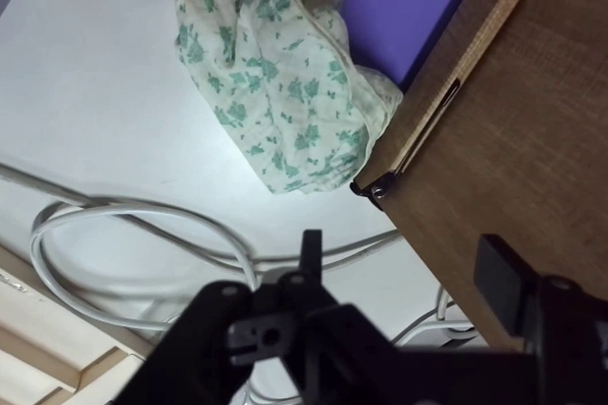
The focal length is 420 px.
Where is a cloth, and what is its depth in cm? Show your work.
Position in the image: (282, 90)
Edge pixels: (217, 119), (348, 34)
Size in pixels = √((348 − 217)² + (119 − 34)²) = 156 px
Actual size ≈ 11.7 cm
Distance from the camera = focal length × actual size / size in pixels = 420 × 11.7 / 156 = 31.5 cm
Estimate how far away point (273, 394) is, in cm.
57.6
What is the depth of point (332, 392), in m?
0.090
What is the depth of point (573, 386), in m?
0.075
